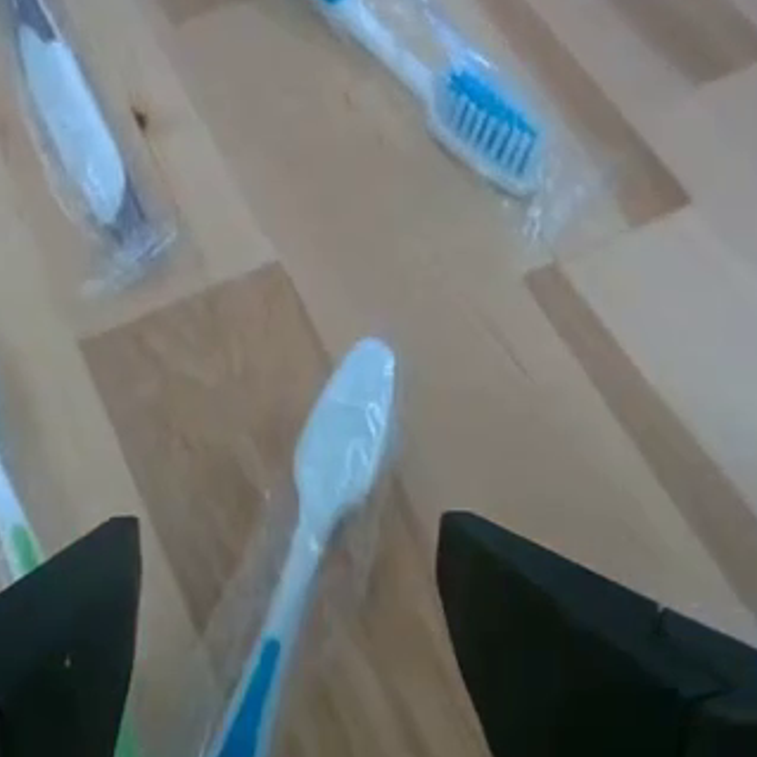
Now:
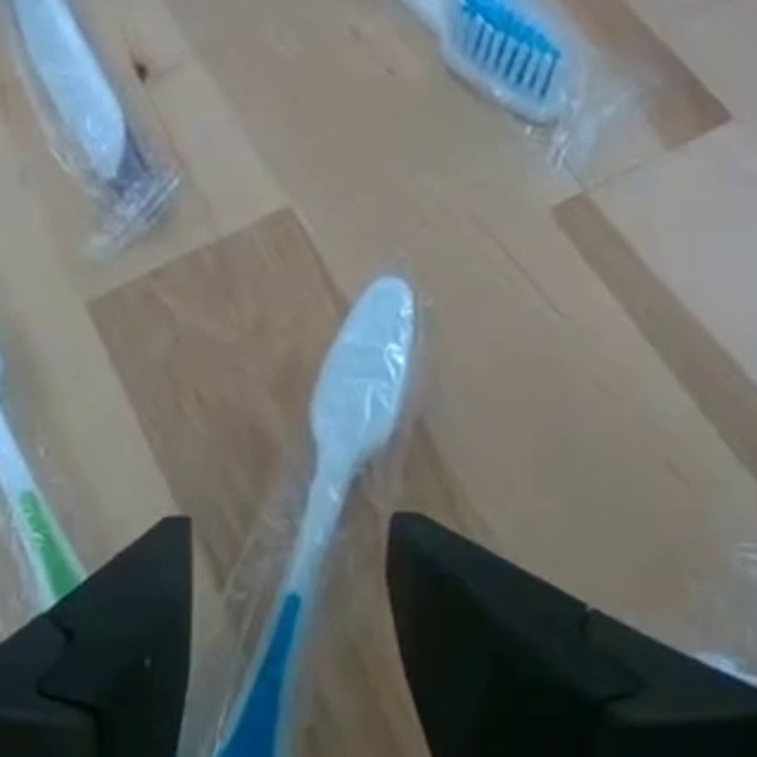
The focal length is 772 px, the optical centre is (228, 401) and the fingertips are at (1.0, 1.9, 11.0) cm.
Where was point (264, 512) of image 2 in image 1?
[246, 557]
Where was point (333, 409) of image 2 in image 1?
[315, 461]
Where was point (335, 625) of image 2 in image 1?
[309, 670]
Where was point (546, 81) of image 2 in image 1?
[524, 158]
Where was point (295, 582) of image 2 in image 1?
[275, 627]
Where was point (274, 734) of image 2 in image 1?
out of view
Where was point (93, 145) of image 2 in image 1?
[93, 191]
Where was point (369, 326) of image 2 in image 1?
[352, 384]
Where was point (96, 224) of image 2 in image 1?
[93, 267]
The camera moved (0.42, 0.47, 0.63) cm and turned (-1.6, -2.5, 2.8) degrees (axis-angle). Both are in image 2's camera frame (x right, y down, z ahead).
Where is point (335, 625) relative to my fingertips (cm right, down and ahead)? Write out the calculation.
Match in image 1: (309, 670)
Lens distortion: small
With the camera's turn undone = (309, 670) rotated by (1.6, 2.5, -2.8) degrees = (355, 642)
Disparity in x = 355 − 335 = 20 px
Pixels from centre = 355 − 228 = 127 px
Depth = (focal length × move right − pixels from centre × move ahead) ÷ disparity = (772 × 0.42 − 127 × 0.63) ÷ 20 = (324.24 − 80.01) ÷ 20 = 244.23 ÷ 20 = 12.2 cm
Right of the camera = (x − centre x) × depth ÷ focal length = (335 − 228) × 12.2 ÷ 772 = 1.7 cm
Down from the camera = (y − centre y) × depth ÷ focal length = (625 − 401) × 12.2 ÷ 772 = 3.5 cm
Offset = (right, down, depth) − fingertips = (1.7, 3.5, 12.2) − (1.0, 1.9, 11.0) = (0.7, 1.6, 1.2) cm
Between the fingers? no
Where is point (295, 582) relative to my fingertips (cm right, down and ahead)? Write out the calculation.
Match in image 1: (275, 627)
Lens distortion: small
With the camera's turn undone = (275, 627) rotated by (1.6, 2.5, -2.8) degrees = (319, 601)
Disparity in x = 319 − 295 = 24 px
Pixels from centre = 319 − 228 = 91 px
Depth = (focal length × move right − pixels from centre × move ahead) ÷ disparity = (772 × 0.42 − 91 × 0.63) ÷ 24 = (324.24 − 57.33) ÷ 24 = 266.91 ÷ 24 = 11.1 cm
Right of the camera = (x − centre x) × depth ÷ focal length = (295 − 228) × 11.1 ÷ 772 = 1.0 cm
Down from the camera = (y − centre y) × depth ÷ focal length = (582 − 401) × 11.1 ÷ 772 = 2.6 cm
Offset = (right, down, depth) − fingertips = (1.0, 2.6, 11.1) − (1.0, 1.9, 11.0) = (0.0, 0.7, 0.1) cm
Between the fingers? yes
